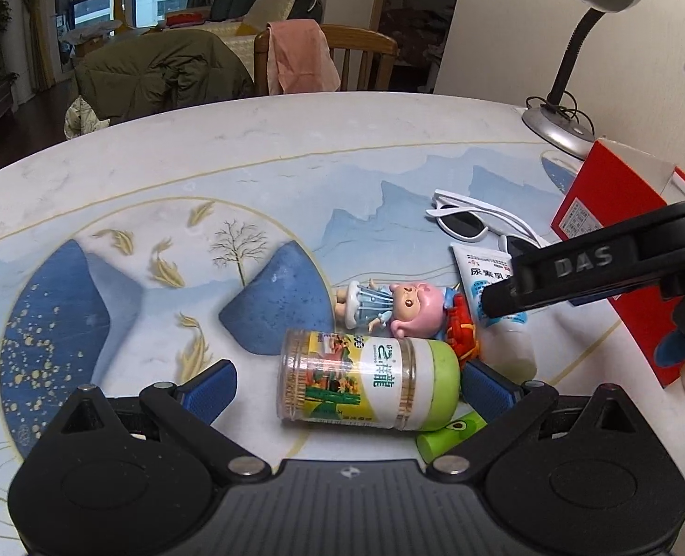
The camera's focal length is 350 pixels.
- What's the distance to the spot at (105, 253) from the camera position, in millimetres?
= 226
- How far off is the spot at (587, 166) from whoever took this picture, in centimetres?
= 26
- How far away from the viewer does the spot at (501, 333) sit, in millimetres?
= 185
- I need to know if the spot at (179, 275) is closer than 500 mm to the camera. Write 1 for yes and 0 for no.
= 1
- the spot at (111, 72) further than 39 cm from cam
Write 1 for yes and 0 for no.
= 1
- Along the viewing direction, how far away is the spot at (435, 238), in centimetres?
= 28
